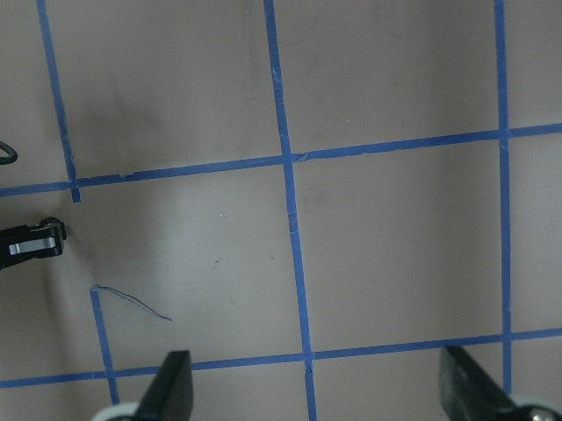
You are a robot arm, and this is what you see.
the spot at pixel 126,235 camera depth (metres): 0.476
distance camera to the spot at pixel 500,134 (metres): 0.446
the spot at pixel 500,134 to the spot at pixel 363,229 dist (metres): 0.181
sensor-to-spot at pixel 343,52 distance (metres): 0.436
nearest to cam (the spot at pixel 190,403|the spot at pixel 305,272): spot at pixel 190,403
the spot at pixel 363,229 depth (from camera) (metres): 0.467
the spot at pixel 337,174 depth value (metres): 0.458
